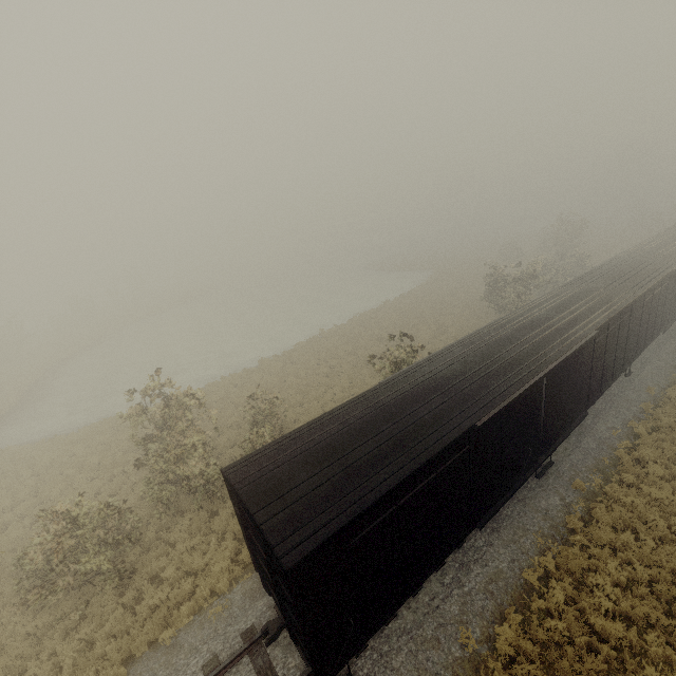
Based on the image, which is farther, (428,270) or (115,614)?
(428,270)

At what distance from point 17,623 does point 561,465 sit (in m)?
19.9

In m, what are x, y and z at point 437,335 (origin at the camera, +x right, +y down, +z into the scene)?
(8.14, -0.22, 27.58)

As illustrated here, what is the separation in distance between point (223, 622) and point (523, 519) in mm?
9852

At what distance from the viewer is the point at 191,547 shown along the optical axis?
12.9 meters

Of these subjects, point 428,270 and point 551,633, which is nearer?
point 551,633

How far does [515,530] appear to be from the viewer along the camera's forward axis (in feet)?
35.9

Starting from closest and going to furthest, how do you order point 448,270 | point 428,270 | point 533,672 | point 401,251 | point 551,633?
1. point 533,672
2. point 551,633
3. point 448,270
4. point 428,270
5. point 401,251

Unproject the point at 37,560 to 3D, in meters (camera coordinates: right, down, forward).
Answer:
(-8.78, 6.50, 9.88)

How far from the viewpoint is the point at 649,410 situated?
50.0 ft

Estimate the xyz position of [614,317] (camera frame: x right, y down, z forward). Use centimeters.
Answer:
(1103, -82, 1350)

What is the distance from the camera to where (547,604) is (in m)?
9.17

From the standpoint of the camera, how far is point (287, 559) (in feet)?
19.4

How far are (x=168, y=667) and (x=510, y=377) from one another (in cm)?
1232

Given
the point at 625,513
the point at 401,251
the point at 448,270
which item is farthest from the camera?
the point at 401,251

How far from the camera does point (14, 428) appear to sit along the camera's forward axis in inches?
987

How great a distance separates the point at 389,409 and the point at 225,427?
13355 mm

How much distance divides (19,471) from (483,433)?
950 inches

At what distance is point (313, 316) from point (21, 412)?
28.1m

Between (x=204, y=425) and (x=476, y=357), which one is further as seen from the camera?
(x=204, y=425)
